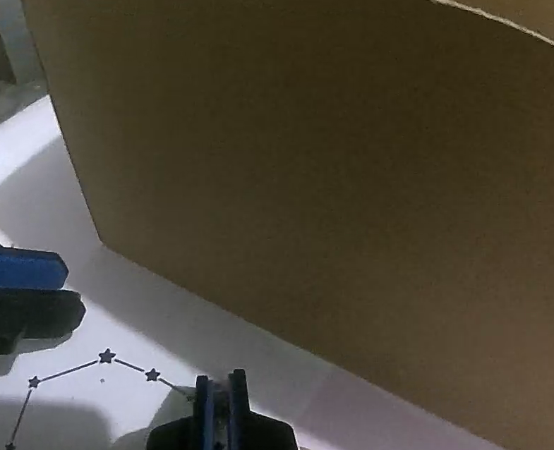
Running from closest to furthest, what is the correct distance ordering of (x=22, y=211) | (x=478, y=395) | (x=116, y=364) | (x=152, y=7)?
(x=152, y=7) < (x=478, y=395) < (x=116, y=364) < (x=22, y=211)

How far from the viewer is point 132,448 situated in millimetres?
110

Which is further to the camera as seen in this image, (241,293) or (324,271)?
(241,293)

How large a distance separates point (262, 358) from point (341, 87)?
0.093 metres

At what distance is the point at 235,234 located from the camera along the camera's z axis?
0.365 feet

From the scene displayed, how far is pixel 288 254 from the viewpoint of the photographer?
106 millimetres

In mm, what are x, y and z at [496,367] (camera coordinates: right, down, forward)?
(54, 32, 91)

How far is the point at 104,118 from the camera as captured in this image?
10.6 cm

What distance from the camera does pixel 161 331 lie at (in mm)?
138

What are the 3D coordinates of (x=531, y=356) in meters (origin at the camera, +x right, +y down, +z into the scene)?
(0.059, 0.027, 0.083)

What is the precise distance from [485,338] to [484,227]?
1.26 inches

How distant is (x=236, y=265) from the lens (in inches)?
4.76

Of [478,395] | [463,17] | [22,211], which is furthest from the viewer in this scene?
[22,211]

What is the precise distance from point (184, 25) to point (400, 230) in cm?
5.6

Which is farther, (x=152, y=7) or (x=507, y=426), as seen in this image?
(x=507, y=426)

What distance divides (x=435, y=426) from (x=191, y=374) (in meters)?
0.079

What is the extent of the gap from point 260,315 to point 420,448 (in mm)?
66

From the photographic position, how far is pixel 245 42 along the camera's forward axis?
0.071 meters

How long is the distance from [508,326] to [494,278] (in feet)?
0.047

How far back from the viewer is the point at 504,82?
51mm

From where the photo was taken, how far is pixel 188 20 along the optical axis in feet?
0.240

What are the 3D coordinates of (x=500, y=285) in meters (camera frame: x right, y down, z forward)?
(0.044, 0.010, 0.076)
